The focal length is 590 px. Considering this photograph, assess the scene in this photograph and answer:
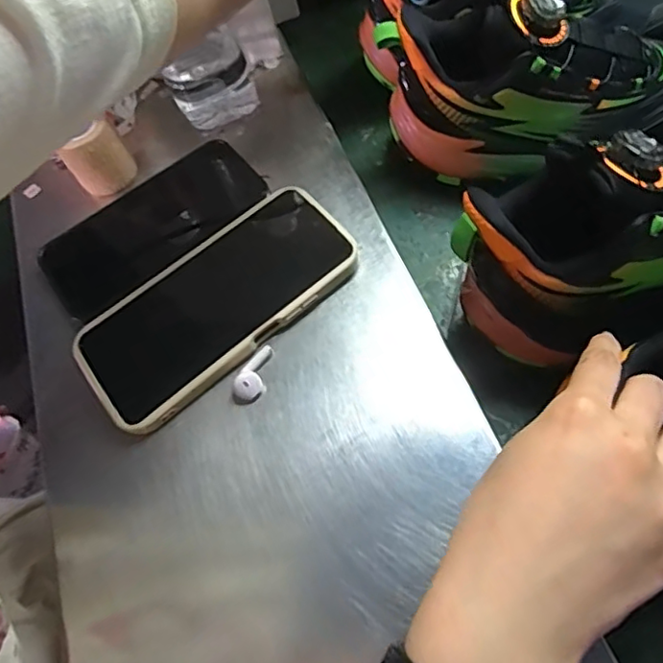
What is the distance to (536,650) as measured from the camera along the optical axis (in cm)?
20.0

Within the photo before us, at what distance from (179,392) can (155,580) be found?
127 mm

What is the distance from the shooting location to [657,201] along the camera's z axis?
272 millimetres

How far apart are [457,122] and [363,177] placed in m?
0.097

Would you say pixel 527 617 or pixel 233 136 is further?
pixel 233 136

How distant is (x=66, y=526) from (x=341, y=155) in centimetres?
29.0

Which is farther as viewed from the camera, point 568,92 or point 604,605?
point 568,92

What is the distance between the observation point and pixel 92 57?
7.20 inches

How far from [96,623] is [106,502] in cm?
6.6

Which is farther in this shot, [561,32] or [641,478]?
[561,32]

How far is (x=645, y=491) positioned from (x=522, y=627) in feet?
0.209

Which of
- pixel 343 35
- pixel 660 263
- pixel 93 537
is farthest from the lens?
pixel 343 35

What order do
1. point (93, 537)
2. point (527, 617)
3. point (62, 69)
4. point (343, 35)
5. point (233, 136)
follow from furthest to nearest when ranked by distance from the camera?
point (343, 35), point (233, 136), point (93, 537), point (527, 617), point (62, 69)

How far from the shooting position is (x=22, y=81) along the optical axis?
6.67 inches

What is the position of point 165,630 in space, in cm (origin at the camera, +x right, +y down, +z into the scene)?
(-9.5, 17.3, 39.4)

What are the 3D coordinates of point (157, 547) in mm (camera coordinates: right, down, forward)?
(-107, 133, 416)

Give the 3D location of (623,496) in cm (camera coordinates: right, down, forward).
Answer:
(10.6, 5.9, 21.0)

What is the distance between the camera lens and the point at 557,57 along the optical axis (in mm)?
340

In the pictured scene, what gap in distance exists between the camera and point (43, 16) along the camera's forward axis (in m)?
0.165

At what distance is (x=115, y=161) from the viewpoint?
42.0cm

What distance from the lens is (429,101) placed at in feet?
1.251

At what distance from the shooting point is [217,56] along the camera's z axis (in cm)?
43.7
